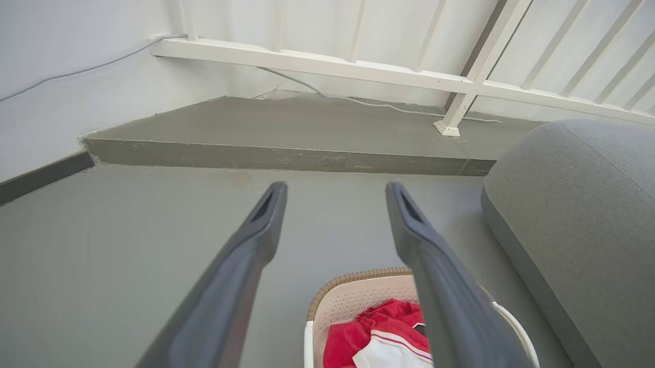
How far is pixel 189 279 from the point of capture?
0.419m
